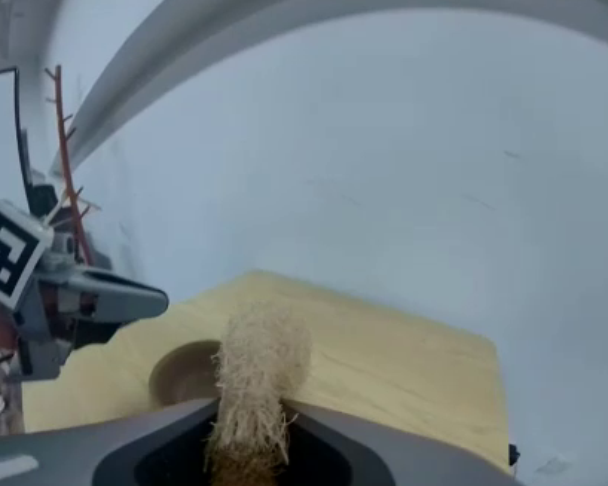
Find which of the spot at (x=428, y=115) and the spot at (x=165, y=214) lies farther from the camera.

the spot at (x=165, y=214)

In this picture, how far from the camera is the spot at (x=408, y=161)?

394 mm

What's the range from the camera to the spot at (x=193, y=256)?

761 mm

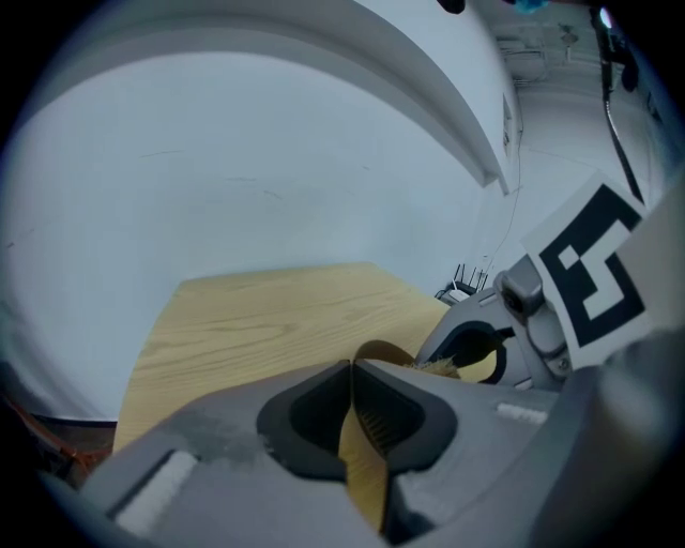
Find which of the spot at (x=401, y=140) and the spot at (x=366, y=316) lies farther from the camera.

the spot at (x=401, y=140)

In this picture, how far from the camera is the spot at (x=284, y=306)?

281 mm

What's the range from the camera to the spot at (x=293, y=196)?

377 mm

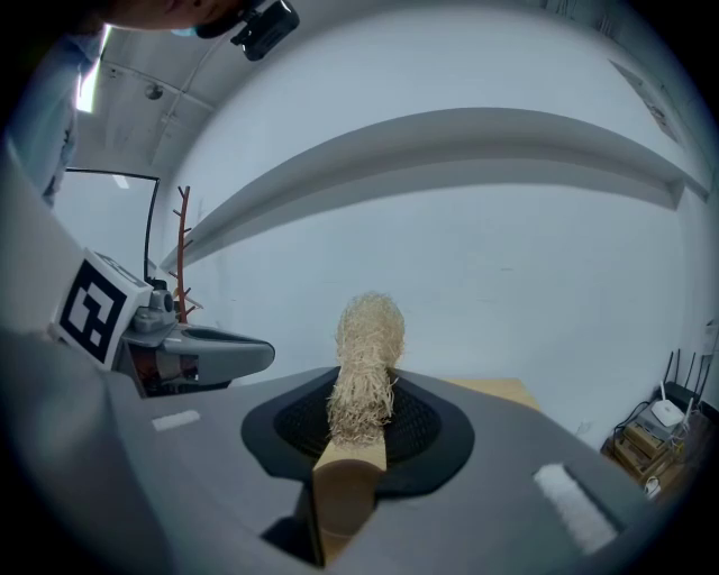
Find which of the spot at (x=399, y=297) and the spot at (x=309, y=353) lies farther from the camera.

the spot at (x=309, y=353)

In this picture, how far from the camera is the spot at (x=475, y=362)?

398 mm

What's the range from the camera to the spot at (x=355, y=136)?

403 mm

